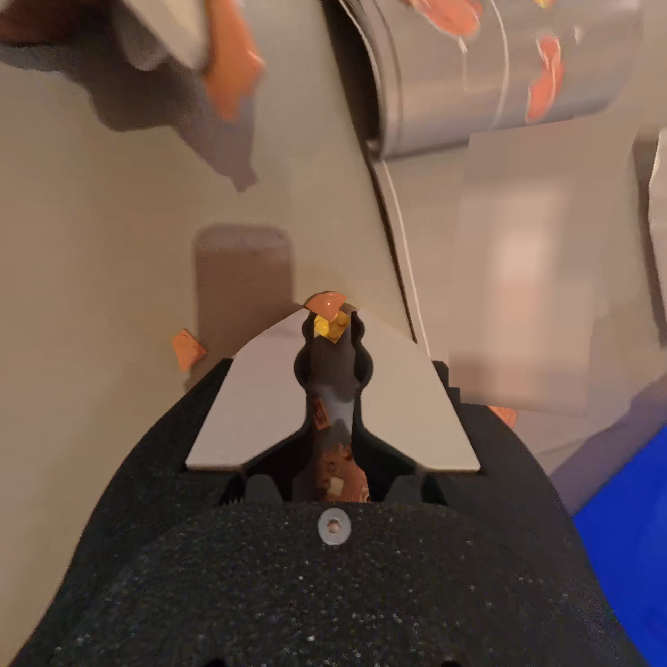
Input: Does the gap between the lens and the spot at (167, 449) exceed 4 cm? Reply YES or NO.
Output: YES
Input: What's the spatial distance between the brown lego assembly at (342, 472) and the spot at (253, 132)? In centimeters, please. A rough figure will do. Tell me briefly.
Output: That's roughly 18 cm.
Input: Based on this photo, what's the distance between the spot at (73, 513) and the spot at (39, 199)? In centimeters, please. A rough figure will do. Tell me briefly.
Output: The distance is about 15 cm.
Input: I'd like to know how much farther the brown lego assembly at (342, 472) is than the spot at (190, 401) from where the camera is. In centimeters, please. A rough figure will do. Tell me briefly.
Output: Roughly 6 cm.
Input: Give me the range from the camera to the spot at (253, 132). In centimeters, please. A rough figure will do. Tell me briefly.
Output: Close to 14 cm.
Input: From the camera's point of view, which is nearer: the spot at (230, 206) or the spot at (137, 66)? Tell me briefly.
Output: That would be the spot at (137, 66).
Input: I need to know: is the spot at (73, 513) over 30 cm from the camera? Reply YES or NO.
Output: NO
